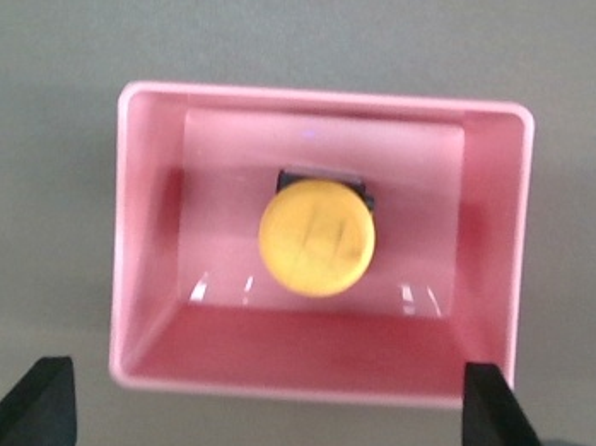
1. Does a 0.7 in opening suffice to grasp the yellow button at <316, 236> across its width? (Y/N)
N
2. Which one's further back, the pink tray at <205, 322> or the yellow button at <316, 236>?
The pink tray is farther.
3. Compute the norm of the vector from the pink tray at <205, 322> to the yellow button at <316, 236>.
Best guess: 9.3 cm.
